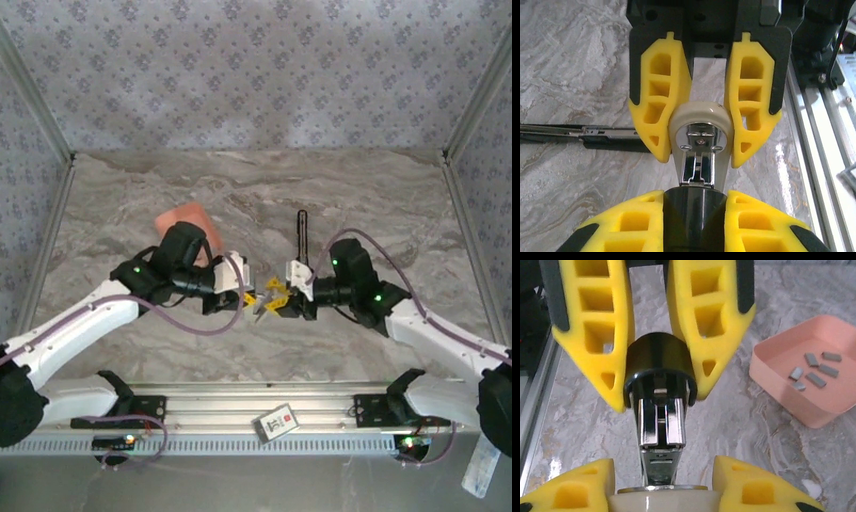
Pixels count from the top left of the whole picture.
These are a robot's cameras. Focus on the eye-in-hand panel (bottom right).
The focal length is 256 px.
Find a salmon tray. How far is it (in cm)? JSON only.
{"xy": [773, 373], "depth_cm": 31.4}
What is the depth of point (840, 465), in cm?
27.8
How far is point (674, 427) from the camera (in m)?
0.086
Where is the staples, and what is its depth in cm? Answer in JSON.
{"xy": [815, 379], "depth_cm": 35.5}
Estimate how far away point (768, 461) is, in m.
0.278
